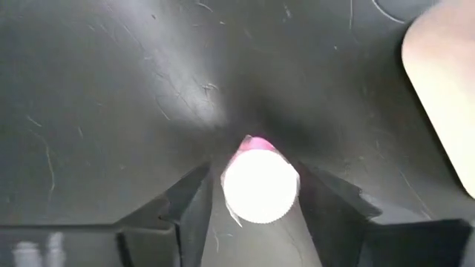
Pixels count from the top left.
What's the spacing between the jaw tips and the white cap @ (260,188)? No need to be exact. Roughly 19 millimetres
